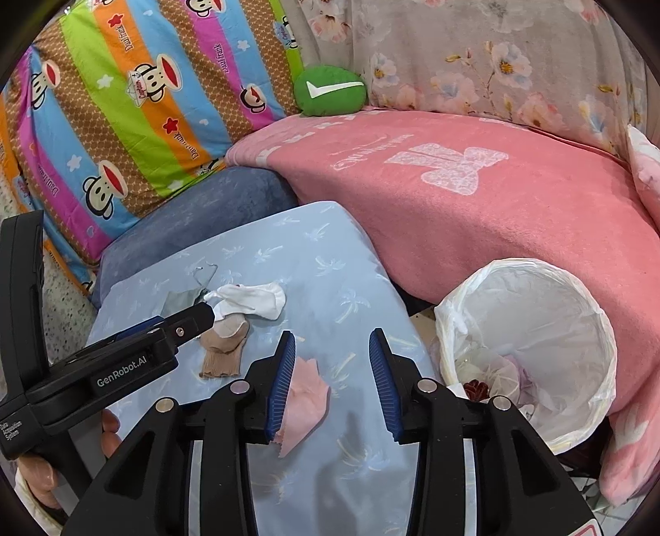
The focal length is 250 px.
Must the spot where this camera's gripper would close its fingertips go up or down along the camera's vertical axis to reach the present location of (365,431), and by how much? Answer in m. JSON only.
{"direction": "down", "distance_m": 0.104}

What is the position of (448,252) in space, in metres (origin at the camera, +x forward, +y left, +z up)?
(0.398, -0.196, 0.042)

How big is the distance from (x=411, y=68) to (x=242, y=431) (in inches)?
46.00

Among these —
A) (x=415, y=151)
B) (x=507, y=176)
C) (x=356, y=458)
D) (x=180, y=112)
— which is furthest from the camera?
(x=180, y=112)

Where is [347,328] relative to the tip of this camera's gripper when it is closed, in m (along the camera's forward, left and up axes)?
(0.158, -0.016, -0.022)

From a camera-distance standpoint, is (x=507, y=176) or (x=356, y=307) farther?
(x=507, y=176)

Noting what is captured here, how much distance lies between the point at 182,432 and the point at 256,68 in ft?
4.133

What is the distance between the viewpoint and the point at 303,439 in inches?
8.04

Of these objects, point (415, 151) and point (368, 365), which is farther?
point (415, 151)

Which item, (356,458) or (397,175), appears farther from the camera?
(397,175)

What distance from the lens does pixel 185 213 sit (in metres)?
0.716

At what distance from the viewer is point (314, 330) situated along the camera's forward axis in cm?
29.5

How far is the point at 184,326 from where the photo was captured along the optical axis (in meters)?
0.128

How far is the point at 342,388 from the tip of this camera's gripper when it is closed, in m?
0.128

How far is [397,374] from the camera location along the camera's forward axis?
0.088 m

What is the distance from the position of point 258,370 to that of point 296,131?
0.999 metres

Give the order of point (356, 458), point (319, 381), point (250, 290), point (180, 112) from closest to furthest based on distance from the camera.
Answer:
point (356, 458)
point (319, 381)
point (250, 290)
point (180, 112)

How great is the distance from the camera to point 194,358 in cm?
29.4

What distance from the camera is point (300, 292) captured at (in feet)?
1.131

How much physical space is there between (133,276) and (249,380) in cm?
63.6

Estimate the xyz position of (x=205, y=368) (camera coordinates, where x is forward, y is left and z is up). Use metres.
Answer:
(0.275, 0.156, -0.113)

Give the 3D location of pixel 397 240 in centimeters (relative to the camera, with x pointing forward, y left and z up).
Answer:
(48.5, -12.9, 7.2)

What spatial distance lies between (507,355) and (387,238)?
330 millimetres

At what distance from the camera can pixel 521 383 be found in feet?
1.062

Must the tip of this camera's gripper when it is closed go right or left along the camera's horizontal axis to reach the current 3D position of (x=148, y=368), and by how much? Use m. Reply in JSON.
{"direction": "left", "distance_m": 0.082}

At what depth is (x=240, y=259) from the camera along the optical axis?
0.428m

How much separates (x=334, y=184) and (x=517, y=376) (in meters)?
0.522
